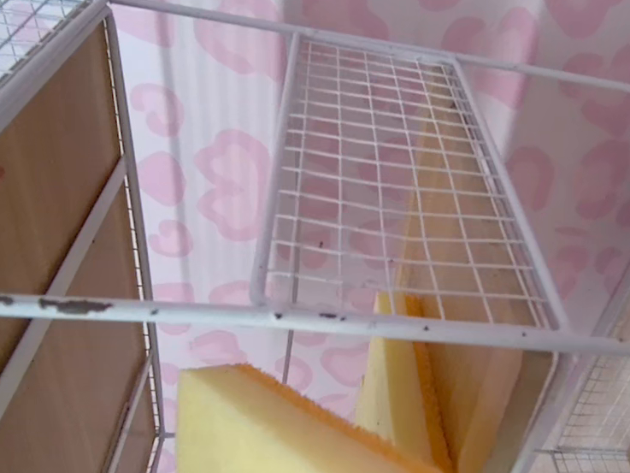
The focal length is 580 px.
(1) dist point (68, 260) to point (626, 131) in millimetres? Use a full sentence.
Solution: The estimated distance from point (626, 131) to point (68, 260) is 421 millimetres.
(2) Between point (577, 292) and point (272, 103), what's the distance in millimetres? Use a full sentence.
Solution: From point (577, 292) to point (272, 103) it is 346 millimetres.
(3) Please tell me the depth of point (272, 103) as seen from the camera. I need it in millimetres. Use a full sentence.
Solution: From the viewpoint of this photo, point (272, 103) is 469 millimetres away.
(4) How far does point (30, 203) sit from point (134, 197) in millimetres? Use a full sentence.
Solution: Point (30, 203) lies at a distance from point (134, 197) of about 118 millimetres.
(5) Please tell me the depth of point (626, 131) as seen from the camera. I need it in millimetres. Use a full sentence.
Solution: The distance between the lens and point (626, 131) is 454 millimetres.
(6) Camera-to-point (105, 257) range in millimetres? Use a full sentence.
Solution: Relative to the camera, point (105, 257) sits at a depth of 308 millimetres.
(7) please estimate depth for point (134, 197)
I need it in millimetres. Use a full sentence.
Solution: The camera depth at point (134, 197) is 342 millimetres.
